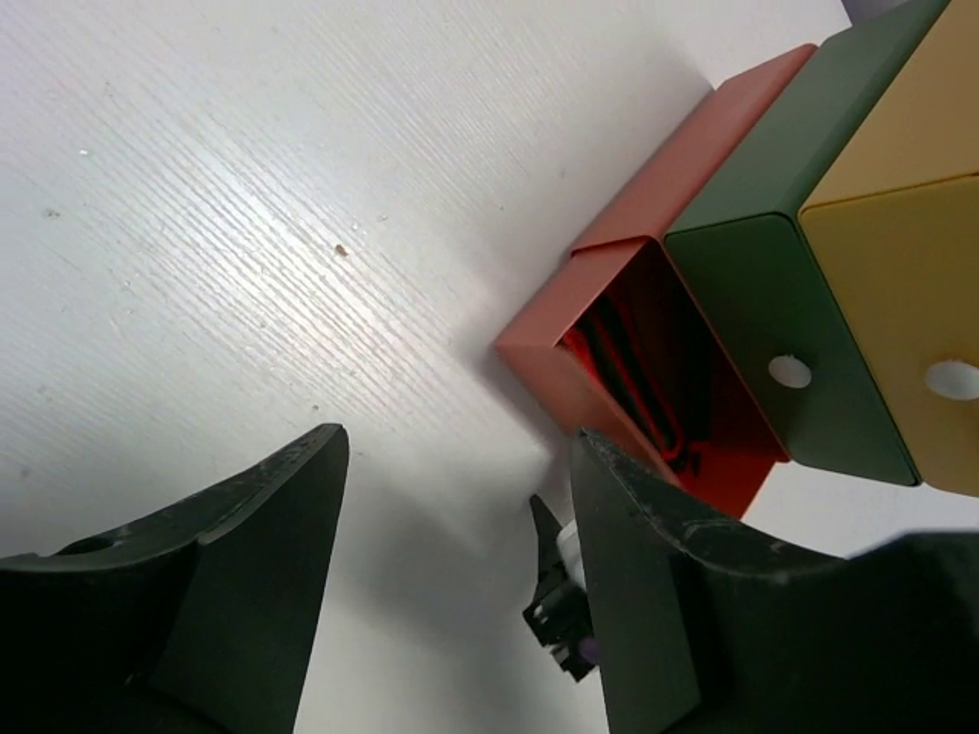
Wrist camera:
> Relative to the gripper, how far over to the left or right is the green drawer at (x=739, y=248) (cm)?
12.6 centimeters to the right
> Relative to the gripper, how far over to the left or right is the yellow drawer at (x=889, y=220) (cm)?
15.7 centimeters to the right
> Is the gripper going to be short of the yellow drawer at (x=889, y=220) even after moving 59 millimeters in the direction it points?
Yes
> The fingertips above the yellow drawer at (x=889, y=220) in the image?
No
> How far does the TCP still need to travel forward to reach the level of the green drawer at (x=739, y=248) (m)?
0.140 meters
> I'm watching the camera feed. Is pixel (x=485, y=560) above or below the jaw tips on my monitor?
Below
